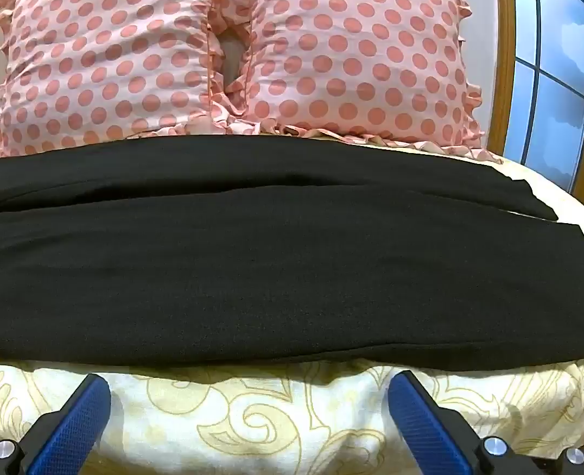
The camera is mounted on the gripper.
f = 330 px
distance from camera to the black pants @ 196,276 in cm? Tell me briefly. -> 15.2 centimeters.
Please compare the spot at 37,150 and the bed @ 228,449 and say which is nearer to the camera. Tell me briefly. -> The bed @ 228,449, by the look of it.
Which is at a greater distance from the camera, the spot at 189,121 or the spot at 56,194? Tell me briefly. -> The spot at 189,121.
